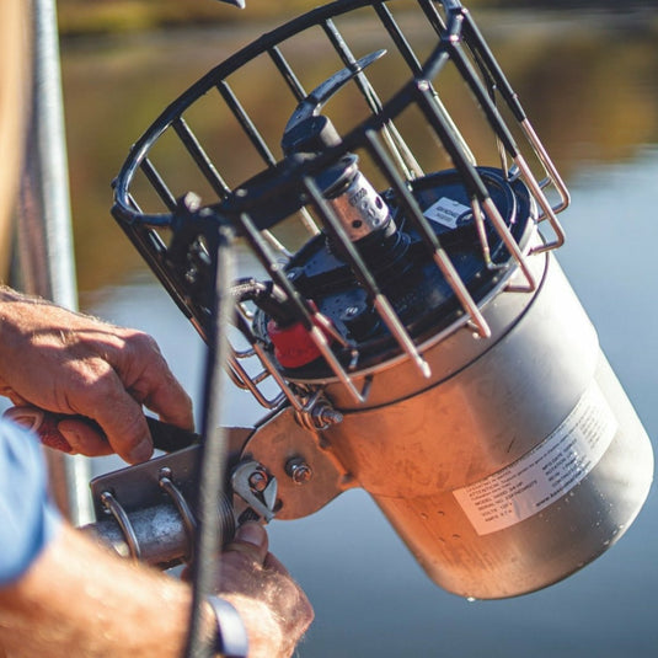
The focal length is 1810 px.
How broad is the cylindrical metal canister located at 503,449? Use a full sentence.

Measured across, the cylindrical metal canister located at 503,449 comes to 0.19 m.

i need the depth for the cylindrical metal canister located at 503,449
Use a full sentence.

The camera sees the cylindrical metal canister located at 503,449 at a depth of 1.23 m.

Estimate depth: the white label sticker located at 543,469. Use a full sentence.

The range from the camera to the white label sticker located at 543,469 is 1.24 m.

